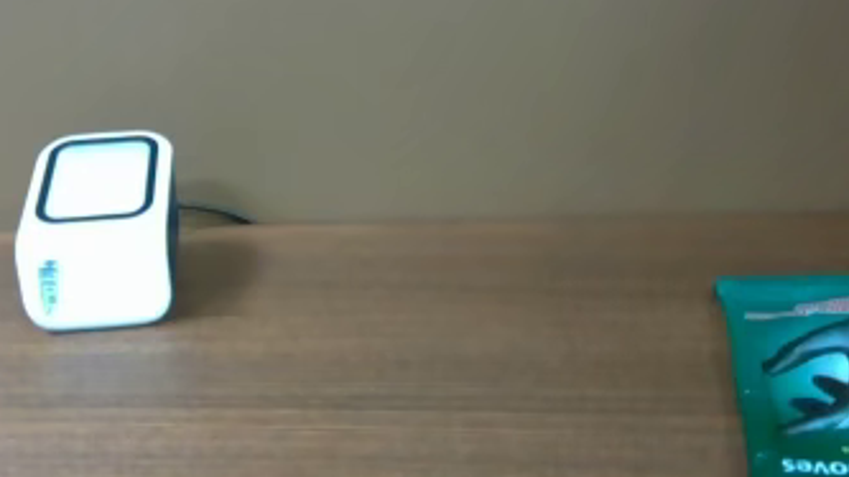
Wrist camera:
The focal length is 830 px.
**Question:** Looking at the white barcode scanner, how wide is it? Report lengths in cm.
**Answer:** 9.4 centimeters

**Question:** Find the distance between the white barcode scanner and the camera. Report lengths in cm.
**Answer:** 50.8 centimeters

